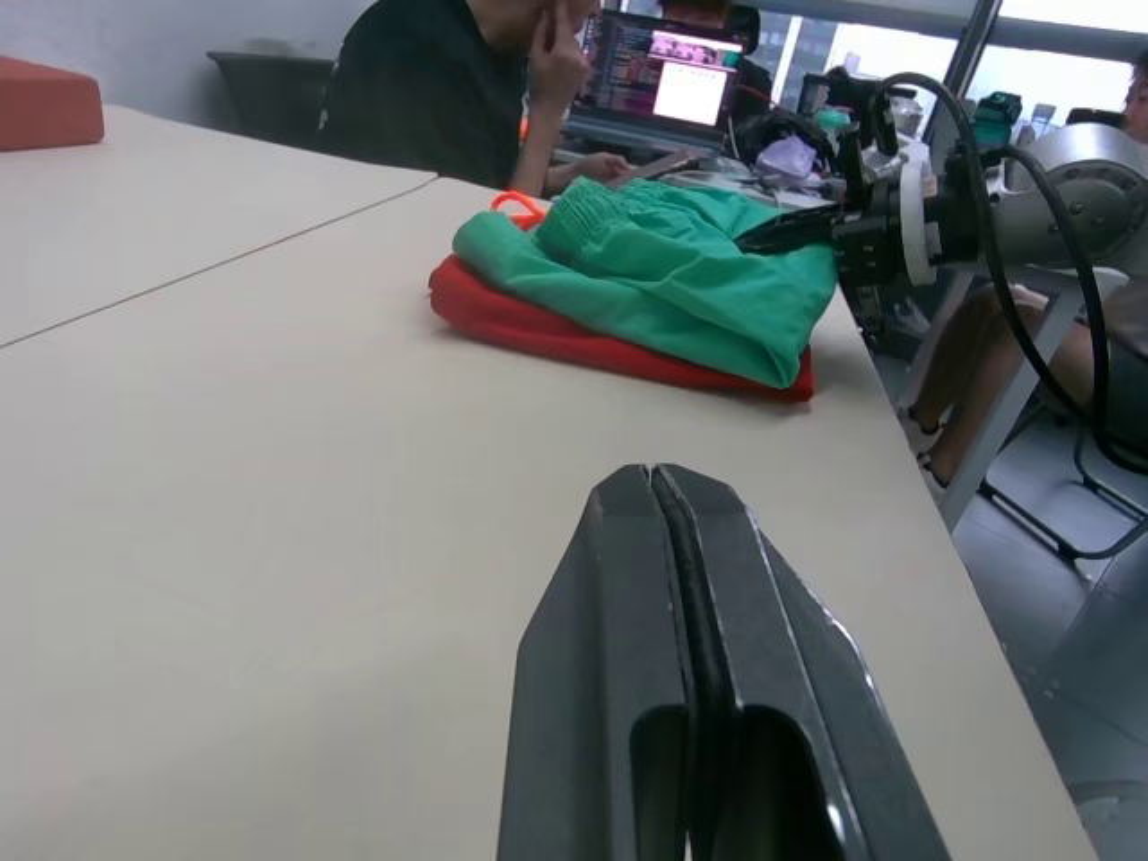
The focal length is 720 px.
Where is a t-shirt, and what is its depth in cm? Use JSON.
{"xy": [420, 97], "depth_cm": 94.5}
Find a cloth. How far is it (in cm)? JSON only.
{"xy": [639, 260], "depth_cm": 37.6}
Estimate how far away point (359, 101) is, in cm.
94.1
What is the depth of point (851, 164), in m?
0.40
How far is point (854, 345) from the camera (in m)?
0.48
